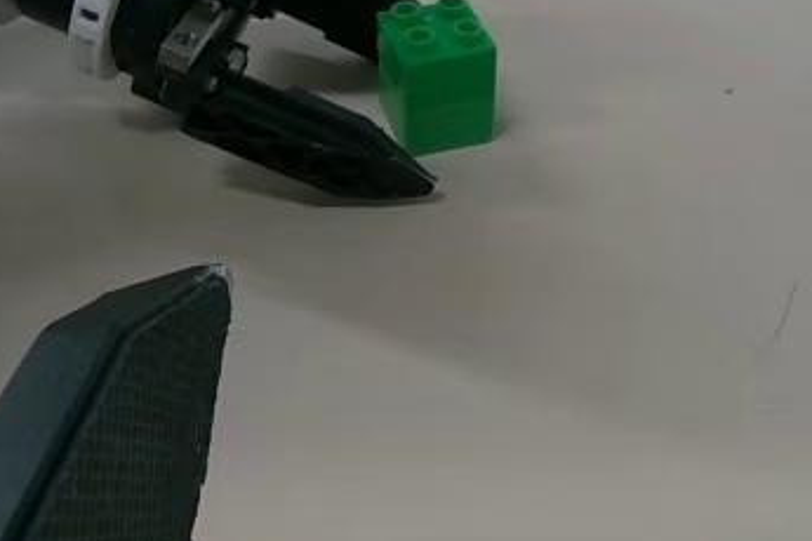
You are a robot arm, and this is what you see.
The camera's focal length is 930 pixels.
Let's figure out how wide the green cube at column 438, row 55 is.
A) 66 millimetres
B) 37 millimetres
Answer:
B
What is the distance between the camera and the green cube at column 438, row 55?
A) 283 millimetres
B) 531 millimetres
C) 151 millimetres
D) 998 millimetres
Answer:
A
